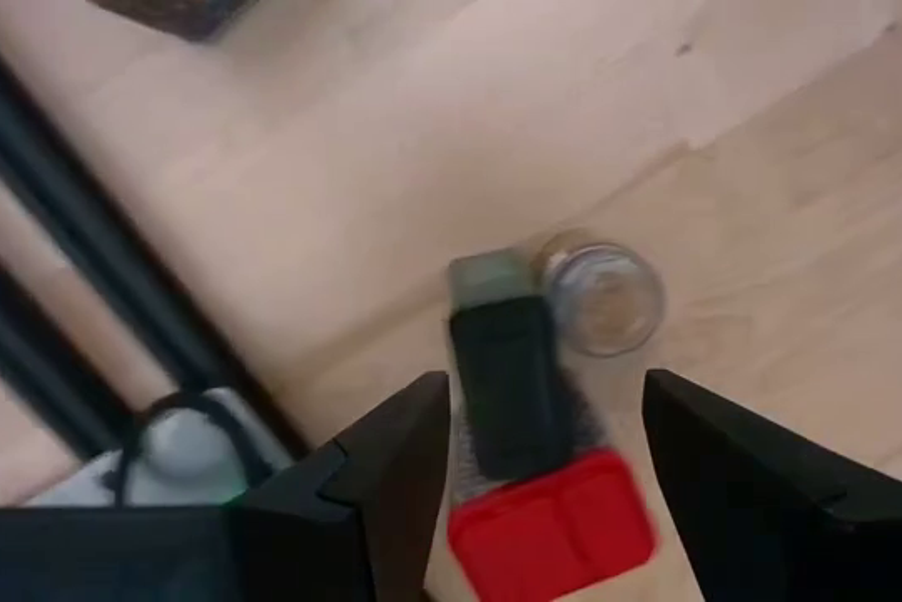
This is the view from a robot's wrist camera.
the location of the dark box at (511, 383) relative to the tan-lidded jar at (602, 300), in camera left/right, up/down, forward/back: 31mm to the left, 25mm down and 24mm back
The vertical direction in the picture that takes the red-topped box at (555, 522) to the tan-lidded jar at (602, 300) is up.
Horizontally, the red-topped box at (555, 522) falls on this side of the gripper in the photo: right
